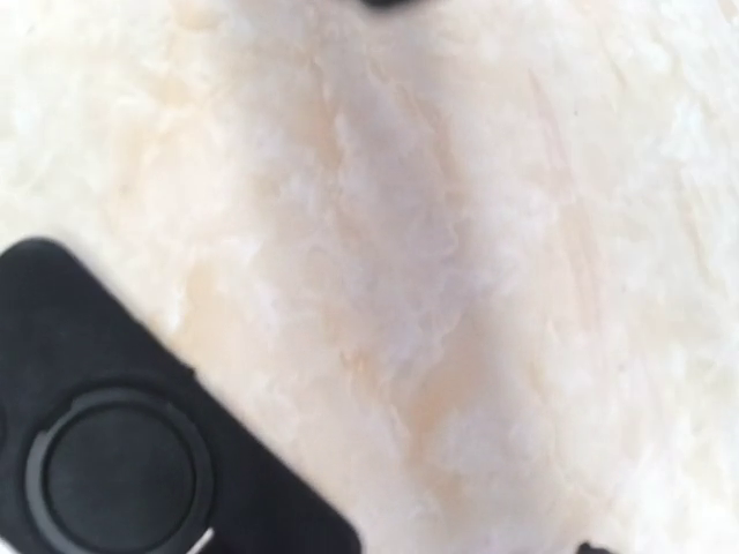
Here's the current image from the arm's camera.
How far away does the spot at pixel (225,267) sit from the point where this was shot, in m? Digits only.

0.198

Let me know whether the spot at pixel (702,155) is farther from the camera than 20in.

no

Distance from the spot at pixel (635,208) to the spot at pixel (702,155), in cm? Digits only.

7.6

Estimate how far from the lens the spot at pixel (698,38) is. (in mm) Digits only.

337

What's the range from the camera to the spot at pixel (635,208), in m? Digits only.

0.272

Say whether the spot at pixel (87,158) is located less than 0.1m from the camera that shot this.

no

